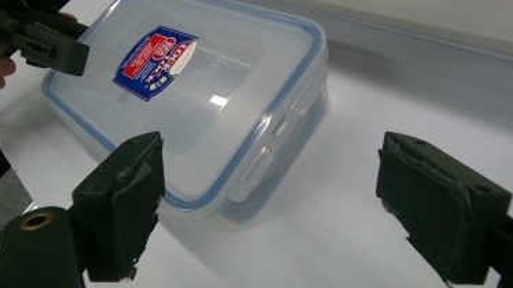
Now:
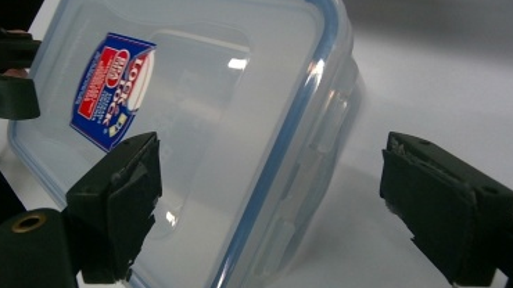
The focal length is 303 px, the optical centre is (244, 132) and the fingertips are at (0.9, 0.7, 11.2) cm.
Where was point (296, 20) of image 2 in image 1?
[295, 40]
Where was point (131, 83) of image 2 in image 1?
[174, 58]
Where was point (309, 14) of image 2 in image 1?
[305, 38]
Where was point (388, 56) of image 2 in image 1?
[347, 84]
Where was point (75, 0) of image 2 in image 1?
[130, 0]
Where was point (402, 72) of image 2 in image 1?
[355, 95]
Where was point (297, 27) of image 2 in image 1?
[296, 44]
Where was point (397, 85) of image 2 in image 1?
[351, 103]
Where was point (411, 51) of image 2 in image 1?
[362, 84]
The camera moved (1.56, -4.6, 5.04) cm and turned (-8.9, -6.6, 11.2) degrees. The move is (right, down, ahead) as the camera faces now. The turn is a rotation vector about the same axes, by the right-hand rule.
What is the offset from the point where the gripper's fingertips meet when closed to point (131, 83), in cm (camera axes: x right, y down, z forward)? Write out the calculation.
In image 1: (174, 58)
Lens distortion: small
With the camera's turn undone = (174, 58) rotated by (8.9, 6.6, -11.2) degrees = (189, 21)
Parallax in y = 21 - 83 = -62 px
Pixels from centre = 21 - 132 = -111 px
Depth = (focal length × move down - pixels from centre × move ahead) / parallax = (303 × (-4.6) - (-111) × 5.04) / (-62) = (-1393.8 - (-559.44)) / (-62) = -834.36 / (-62) = 13.5 cm
Right of the camera = (x - centre x) × depth / focal length = (131 - 244) × 13.5 / 303 = -5.0 cm
Down from the camera = (y - centre y) × depth / focal length = (83 - 132) × 13.5 / 303 = -2.2 cm
From the fingertips = (right, down, depth) - fingertips = (-5.0, -2.2, 13.5) - (0.9, 0.7, 11.2) = (-5.9, -2.9, 2.3) cm
If I closed now, would that point be between the fingertips? no
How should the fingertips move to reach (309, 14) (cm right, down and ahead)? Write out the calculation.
In image 1: (305, 38)
Lens distortion: small
With the camera's turn undone = (305, 38) rotated by (8.9, 6.6, -11.2) degrees = (321, -35)
Parallax in y = -35 - 14 = -49 px
Pixels from centre = -35 - 132 = -167 px
Depth = (focal length × move down - pixels from centre × move ahead) / parallax = (303 × (-4.6) - (-167) × 5.04) / (-49) = (-1393.8 - (-841.68)) / (-49) = -552.12 / (-49) = 11.3 cm
Right of the camera = (x - centre x) × depth / focal length = (309 - 244) × 11.3 / 303 = 2.4 cm
Down from the camera = (y - centre y) × depth / focal length = (14 - 132) × 11.3 / 303 = -4.4 cm
From the fingertips = (right, down, depth) - fingertips = (2.4, -4.4, 11.3) - (0.9, 0.7, 11.2) = (1.5, -5.1, 0.1) cm
If I closed now, would that point be between the fingertips? no
